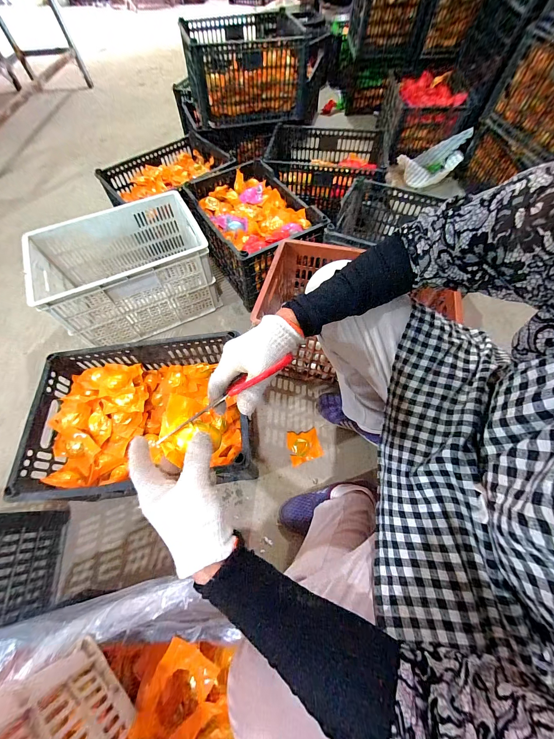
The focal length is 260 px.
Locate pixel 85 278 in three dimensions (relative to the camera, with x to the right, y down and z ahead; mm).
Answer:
(-677, -321, 887)

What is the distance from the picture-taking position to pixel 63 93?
5.522 feet

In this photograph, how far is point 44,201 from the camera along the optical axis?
1210 mm

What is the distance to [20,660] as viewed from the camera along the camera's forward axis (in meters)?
0.349

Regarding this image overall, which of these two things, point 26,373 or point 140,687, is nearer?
point 140,687

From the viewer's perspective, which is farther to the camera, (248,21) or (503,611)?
(248,21)

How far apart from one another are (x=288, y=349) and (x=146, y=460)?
209 mm

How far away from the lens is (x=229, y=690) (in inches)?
10.11

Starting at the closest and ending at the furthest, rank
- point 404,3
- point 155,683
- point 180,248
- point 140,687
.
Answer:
point 155,683, point 140,687, point 180,248, point 404,3

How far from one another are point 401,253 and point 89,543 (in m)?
0.866

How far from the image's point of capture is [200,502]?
9.71 inches

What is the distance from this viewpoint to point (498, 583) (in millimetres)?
287

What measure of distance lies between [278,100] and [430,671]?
1.590 meters

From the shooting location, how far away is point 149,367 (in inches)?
26.50

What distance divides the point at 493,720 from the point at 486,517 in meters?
0.133

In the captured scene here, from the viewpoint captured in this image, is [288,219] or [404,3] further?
[404,3]

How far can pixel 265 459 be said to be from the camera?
70.4 cm

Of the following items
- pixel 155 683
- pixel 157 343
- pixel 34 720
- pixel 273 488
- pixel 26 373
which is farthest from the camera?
pixel 26 373

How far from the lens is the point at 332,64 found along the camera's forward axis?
1.527 meters

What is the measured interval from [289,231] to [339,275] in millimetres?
544

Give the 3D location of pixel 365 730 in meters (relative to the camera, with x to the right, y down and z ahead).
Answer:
(0.064, 0.266, 0.201)

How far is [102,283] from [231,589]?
0.719 metres

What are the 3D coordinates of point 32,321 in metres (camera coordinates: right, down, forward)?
(-0.879, -0.173, 0.901)
